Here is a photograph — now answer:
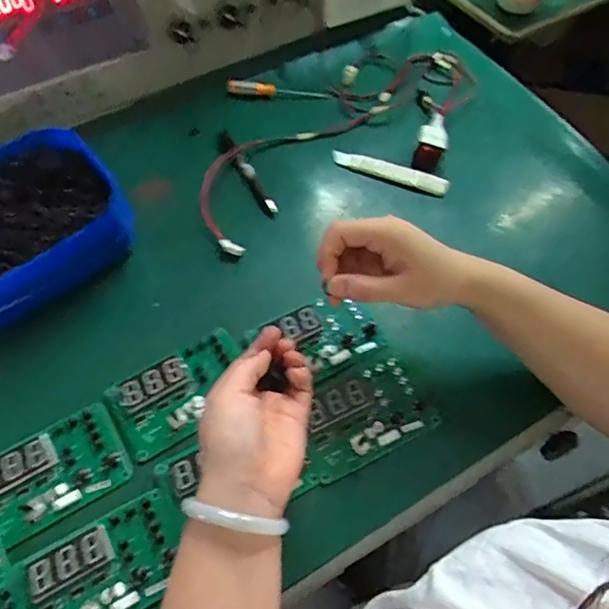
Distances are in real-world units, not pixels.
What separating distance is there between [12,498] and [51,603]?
88mm

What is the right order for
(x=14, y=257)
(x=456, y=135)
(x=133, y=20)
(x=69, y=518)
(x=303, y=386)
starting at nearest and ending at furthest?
1. (x=303, y=386)
2. (x=69, y=518)
3. (x=14, y=257)
4. (x=133, y=20)
5. (x=456, y=135)

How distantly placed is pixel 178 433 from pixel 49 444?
0.107 metres

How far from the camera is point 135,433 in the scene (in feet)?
1.482

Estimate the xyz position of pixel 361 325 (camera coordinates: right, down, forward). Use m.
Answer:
(0.055, 0.021, 0.500)

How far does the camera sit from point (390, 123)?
2.078 feet

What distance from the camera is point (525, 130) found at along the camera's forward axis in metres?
0.616

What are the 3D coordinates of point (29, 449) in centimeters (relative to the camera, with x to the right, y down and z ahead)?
(-23.1, 12.2, 43.3)

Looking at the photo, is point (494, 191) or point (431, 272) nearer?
point (431, 272)

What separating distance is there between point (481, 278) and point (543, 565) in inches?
7.89

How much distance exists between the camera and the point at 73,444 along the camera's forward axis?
44.6cm

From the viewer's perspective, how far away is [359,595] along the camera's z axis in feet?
1.936

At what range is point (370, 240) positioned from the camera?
38.8cm

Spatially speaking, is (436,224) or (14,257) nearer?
(14,257)

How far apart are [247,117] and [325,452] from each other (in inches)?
18.50

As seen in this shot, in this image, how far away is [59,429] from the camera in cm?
45.0

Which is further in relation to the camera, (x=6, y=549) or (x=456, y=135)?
(x=456, y=135)

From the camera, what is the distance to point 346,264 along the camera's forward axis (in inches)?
17.46

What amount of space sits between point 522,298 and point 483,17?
2.027ft

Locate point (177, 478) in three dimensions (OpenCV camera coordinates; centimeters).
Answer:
(-10.5, 14.3, 42.6)

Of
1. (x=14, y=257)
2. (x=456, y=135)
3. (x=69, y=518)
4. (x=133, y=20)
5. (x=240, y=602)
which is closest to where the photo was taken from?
(x=240, y=602)

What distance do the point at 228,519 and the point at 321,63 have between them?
0.581m

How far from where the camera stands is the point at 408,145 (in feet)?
1.967
